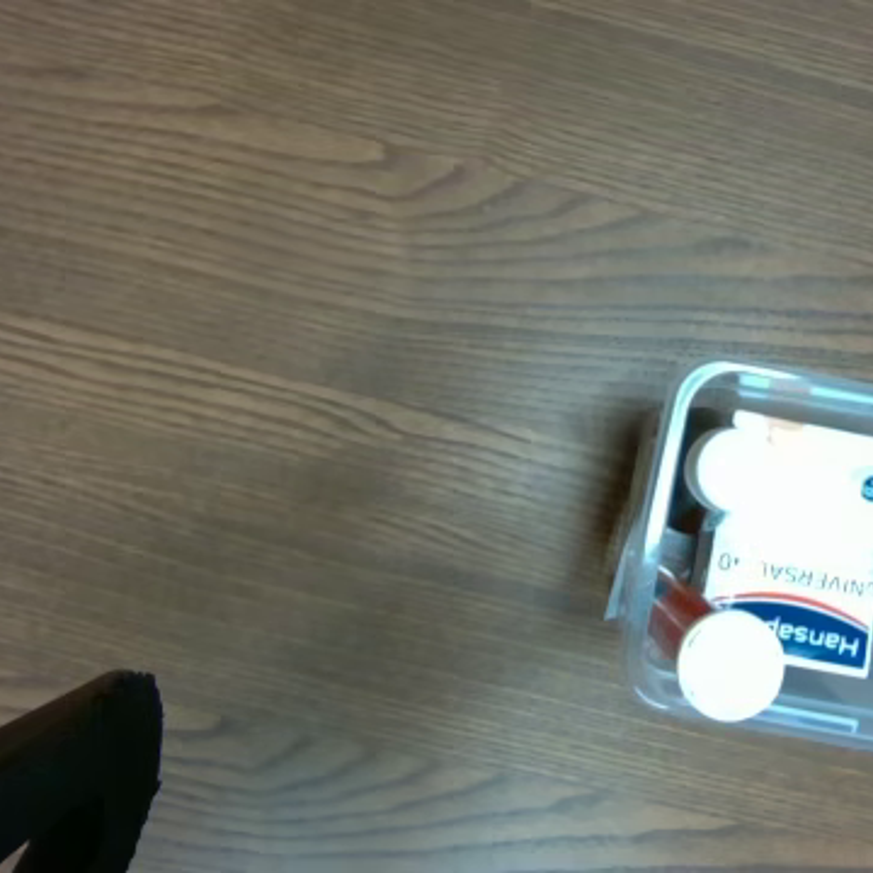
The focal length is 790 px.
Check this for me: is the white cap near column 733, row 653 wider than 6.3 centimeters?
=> no
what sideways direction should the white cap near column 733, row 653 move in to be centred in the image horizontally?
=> left
